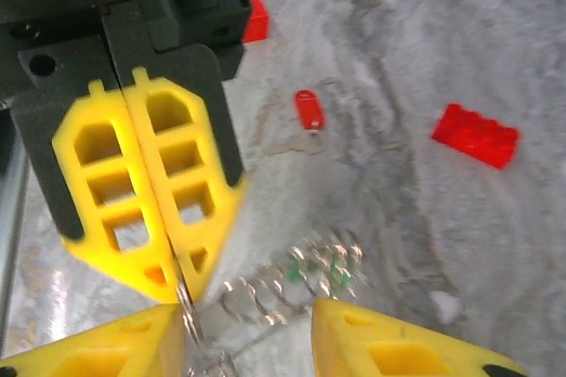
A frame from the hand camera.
> Suppose the red key near (307, 109) got nudged directly toward the red block near (475, 134). Would it move to the left or right in the image?
(A) left (B) right
B
> From the camera's viewpoint, should the red block near (475, 134) be moved left or right to close the sideways gap to the red key near (307, 109)?
(A) left (B) right
A
